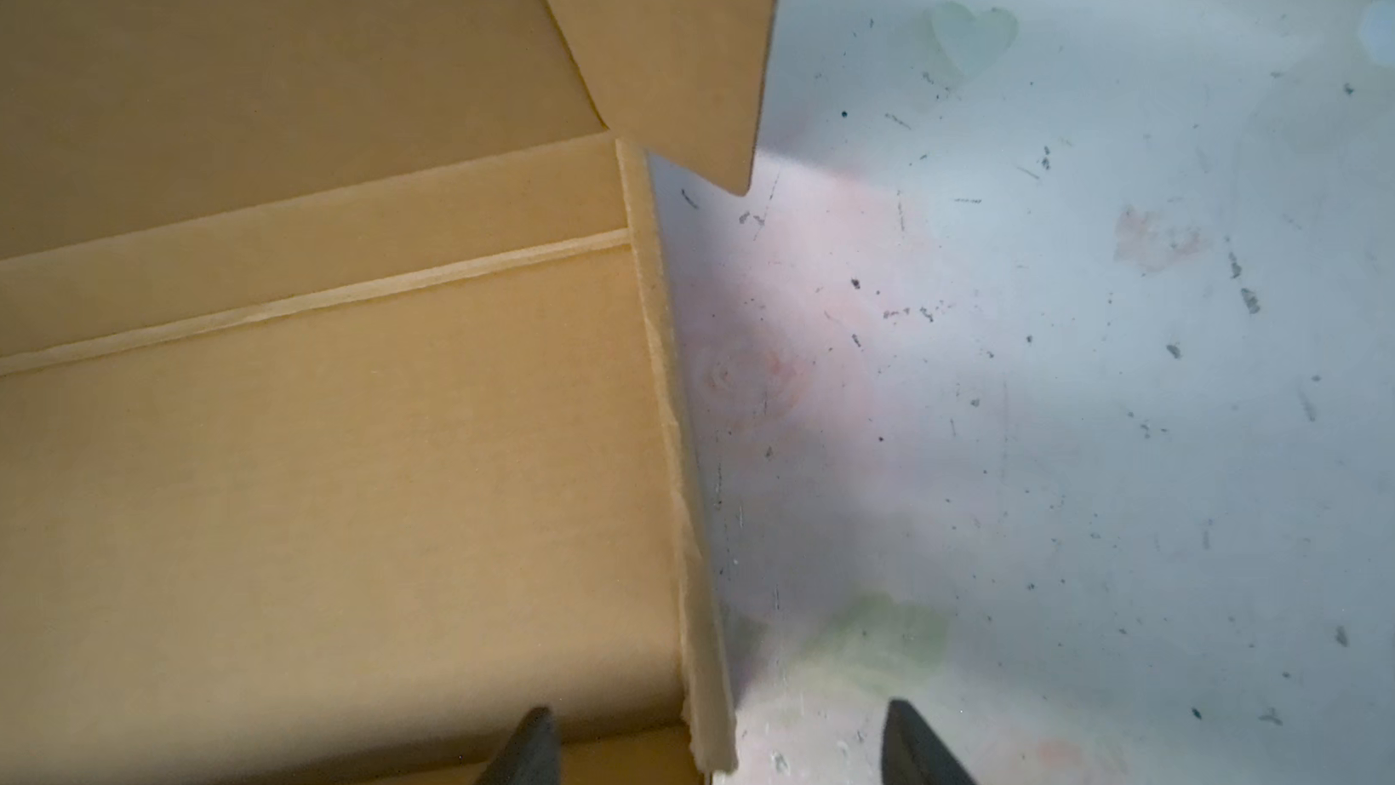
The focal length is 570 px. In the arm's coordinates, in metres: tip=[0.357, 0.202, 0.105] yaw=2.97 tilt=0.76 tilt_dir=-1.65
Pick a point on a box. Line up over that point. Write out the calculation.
Box: at (291, 503)
Spot straight below the gripper: (732, 659)
Offset right in the image ≈ -0.155 m
Offset up in the image ≈ 0.045 m
Image right, in the arm's axes = (cos(yaw), sin(yaw)) = (cos(2.97), sin(2.97)) = (-0.985, 0.171)
Image up, in the arm's axes = (-sin(yaw), cos(yaw)) = (-0.171, -0.985)
Move = offset right · image right + offset up · image up = -0.155 · (-0.985, 0.171) + 0.045 · (-0.171, -0.985) = (0.145, -0.071) m
New position = tip + move = (0.357, 0.202) + (0.145, -0.071) = (0.502, 0.131) m
Length of the move = √(0.145² + (-0.071)²) = 0.161 m
Lined up already (within 0.02 m)? 0.161 ≥ 0.02, so no
